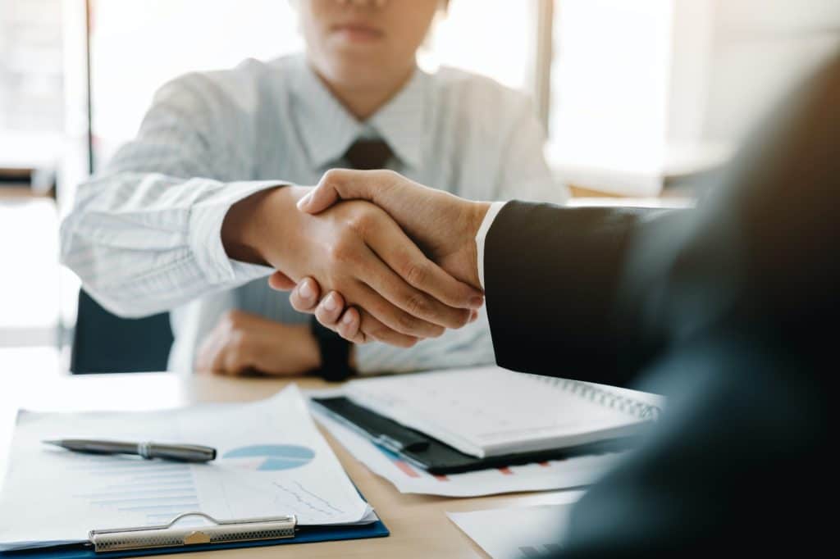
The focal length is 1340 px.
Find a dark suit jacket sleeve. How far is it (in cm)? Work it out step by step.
Position in the image: (566, 290)
Edges: (539, 205), (593, 381)
Apparent span = sqrt((593 - 539)^2 + (381 - 205)^2) = 184 px
Real span ≈ 11.6 cm
Distance = focal length * real span / apparent span = 1340 * 11.6 / 184 = 84.5 cm
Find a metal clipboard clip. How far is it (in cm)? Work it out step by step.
Position in the image: (193, 534)
Edges: (90, 540), (296, 525)
Apparent span = sqrt((296 - 90)^2 + (540 - 525)^2) = 207 px
Real span ≈ 11.9 cm
Distance = focal length * real span / apparent span = 1340 * 11.9 / 207 = 77.0 cm
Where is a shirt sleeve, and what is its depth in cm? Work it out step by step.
Position in the image: (165, 207)
Edges: (112, 311), (218, 97)
Apparent span = sqrt((218 - 112)^2 + (311 - 97)^2) = 239 px
Real span ≈ 20.9 cm
Distance = focal length * real span / apparent span = 1340 * 20.9 / 239 = 117.2 cm
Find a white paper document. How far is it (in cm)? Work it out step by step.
Position in the image: (469, 479)
Edges: (316, 418), (598, 479)
Apparent span = sqrt((598 - 316)^2 + (479 - 418)^2) = 289 px
Real span ≈ 19.2 cm
Distance = focal length * real span / apparent span = 1340 * 19.2 / 289 = 89.0 cm
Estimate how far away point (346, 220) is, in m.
0.96
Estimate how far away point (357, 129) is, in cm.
142.4
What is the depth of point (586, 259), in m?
0.83
